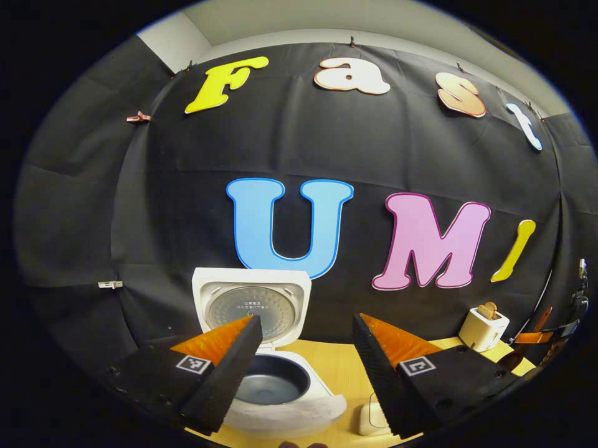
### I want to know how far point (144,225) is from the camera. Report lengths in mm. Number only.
561

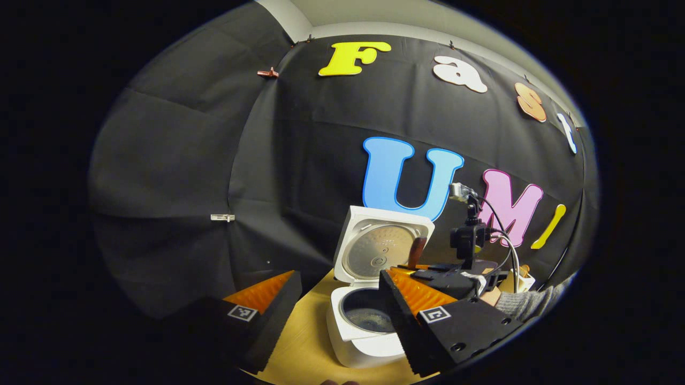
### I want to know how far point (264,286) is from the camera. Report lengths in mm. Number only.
103

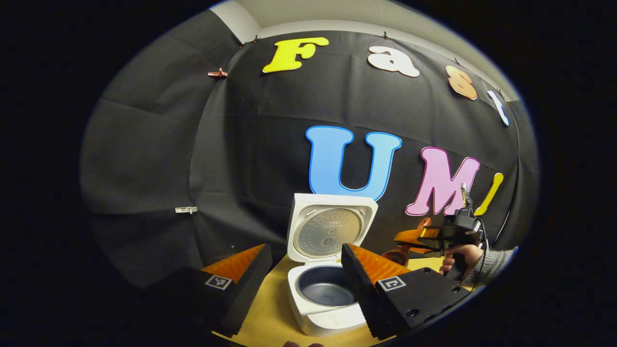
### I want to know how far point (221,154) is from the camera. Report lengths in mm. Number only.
585

